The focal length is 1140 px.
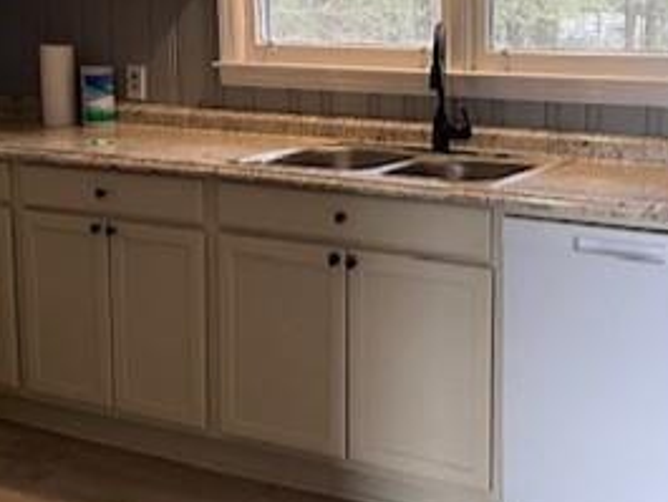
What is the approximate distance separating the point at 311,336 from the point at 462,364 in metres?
0.44

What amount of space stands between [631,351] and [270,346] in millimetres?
997

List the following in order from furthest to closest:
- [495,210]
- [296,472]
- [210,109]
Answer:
[210,109] → [296,472] → [495,210]

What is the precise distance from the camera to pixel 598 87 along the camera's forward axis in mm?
3077

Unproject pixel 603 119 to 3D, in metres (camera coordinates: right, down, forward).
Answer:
(0.75, -0.36, 3.10)

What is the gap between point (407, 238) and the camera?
9.27 ft

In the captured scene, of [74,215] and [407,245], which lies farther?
[74,215]

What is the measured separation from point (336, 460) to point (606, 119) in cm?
118

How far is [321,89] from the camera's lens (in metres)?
3.56

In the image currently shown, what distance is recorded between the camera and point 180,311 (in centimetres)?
325

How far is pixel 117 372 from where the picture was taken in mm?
3411

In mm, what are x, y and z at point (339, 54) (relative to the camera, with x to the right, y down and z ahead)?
(17, -624, 3574)

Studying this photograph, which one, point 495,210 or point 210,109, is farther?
point 210,109

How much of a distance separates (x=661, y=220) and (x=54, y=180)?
1.80m

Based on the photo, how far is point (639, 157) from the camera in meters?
3.03

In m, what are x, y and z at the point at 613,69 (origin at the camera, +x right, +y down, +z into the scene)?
(0.78, -0.51, 3.11)

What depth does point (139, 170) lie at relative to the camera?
3.20 metres

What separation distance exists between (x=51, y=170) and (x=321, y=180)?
93 centimetres

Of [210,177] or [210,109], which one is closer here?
[210,177]

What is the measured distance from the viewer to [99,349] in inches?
135

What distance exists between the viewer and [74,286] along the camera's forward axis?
11.3ft

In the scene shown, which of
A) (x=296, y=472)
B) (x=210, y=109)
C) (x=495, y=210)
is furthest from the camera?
(x=210, y=109)

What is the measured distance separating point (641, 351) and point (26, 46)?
261 centimetres
